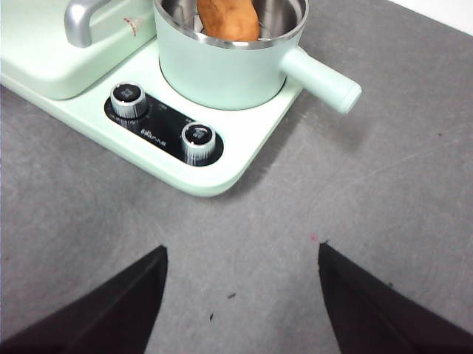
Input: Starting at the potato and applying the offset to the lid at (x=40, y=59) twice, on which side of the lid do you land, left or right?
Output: Left
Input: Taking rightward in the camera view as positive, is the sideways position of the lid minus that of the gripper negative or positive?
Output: Negative
